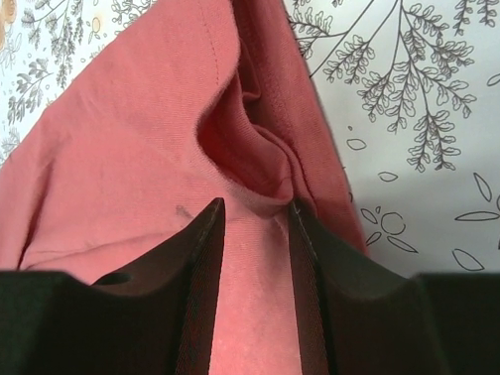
In the pointing direction, the distance still to close between the jaws and the cloth near (209, 41) is 5.8 cm.
Taken left-right from the claw, the cloth near (209, 41) is located 1.9 cm left.
